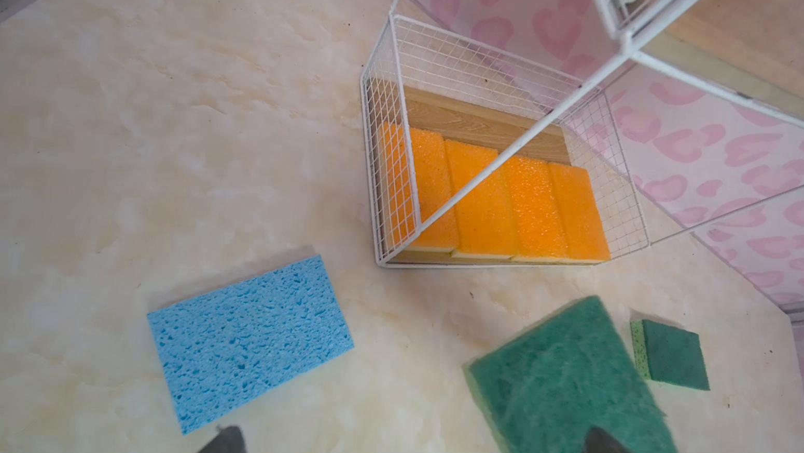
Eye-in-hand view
### Would pushing the orange sponge located at (570, 177) to the right, as seen from the camera, move it toward the blue sponge located at (252, 333)?
no

### If the two were slid sideways, each keeping its distance from the camera, until they overlapped in the picture, which of the orange sponge located at (570, 177) or the blue sponge located at (252, 333) would be partly hidden?
the orange sponge

### Cutting the photo along a vertical line between the blue sponge located at (252, 333) and the orange sponge located at (570, 177), which half, right or left, would the blue sponge located at (252, 333) end up in?
left

### In a depth map coloured red for near and blue for far, would the orange sponge located at (570, 177) be redder than the blue sponge located at (252, 333)?
no

